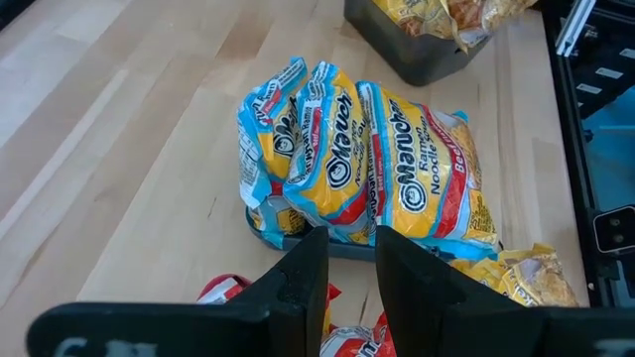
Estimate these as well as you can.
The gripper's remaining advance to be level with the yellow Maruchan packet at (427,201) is 105 millimeters.
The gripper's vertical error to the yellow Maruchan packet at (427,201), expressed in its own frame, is 32 millimeters down.
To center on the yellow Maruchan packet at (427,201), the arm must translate right.
